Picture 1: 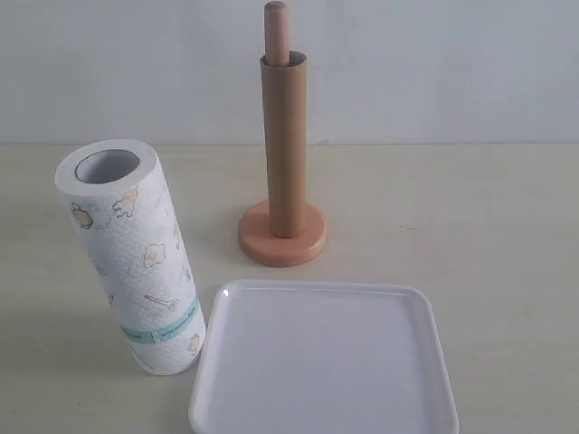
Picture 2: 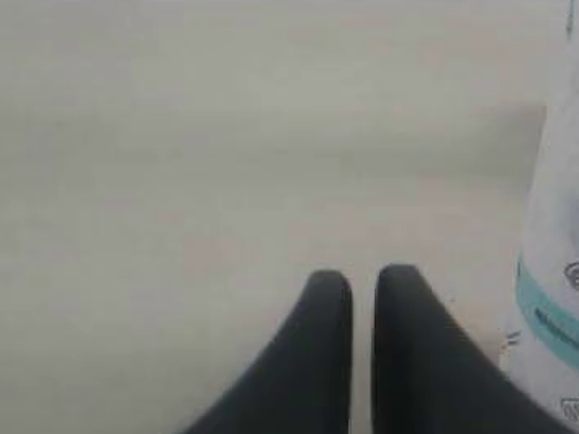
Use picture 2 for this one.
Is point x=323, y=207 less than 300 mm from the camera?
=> nope
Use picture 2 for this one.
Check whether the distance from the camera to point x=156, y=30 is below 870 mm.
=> yep
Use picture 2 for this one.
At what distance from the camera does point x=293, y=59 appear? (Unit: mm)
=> approximately 580 mm
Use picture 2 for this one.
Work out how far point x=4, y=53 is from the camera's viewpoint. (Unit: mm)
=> approximately 574 mm
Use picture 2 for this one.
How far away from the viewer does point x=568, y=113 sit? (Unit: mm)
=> approximately 229 mm
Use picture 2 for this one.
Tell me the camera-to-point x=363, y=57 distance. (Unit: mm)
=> approximately 586 mm
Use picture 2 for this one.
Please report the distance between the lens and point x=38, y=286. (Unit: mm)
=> approximately 392 mm
